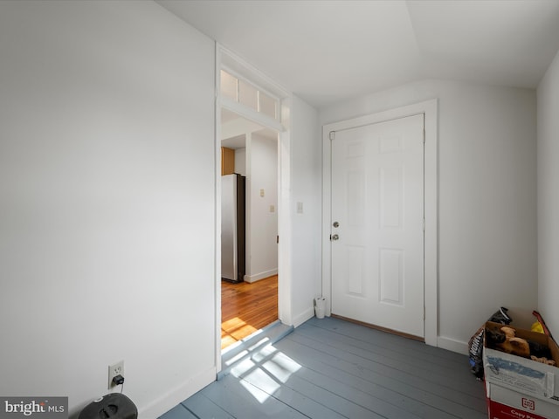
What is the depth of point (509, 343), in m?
1.614
